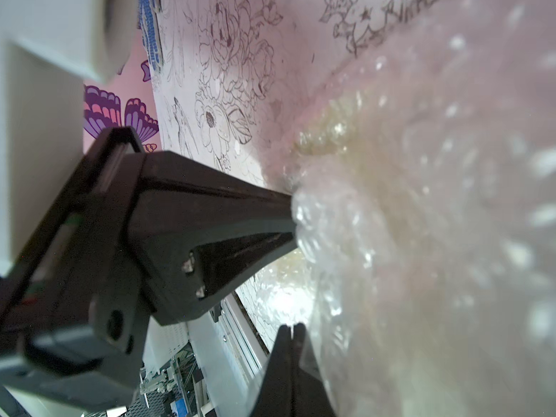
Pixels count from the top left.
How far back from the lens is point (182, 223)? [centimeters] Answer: 8.7 cm
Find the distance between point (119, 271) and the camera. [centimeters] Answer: 7.4 cm
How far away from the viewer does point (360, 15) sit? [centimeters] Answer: 9.0 cm
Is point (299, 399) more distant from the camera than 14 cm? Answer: no
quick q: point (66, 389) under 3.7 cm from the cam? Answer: no
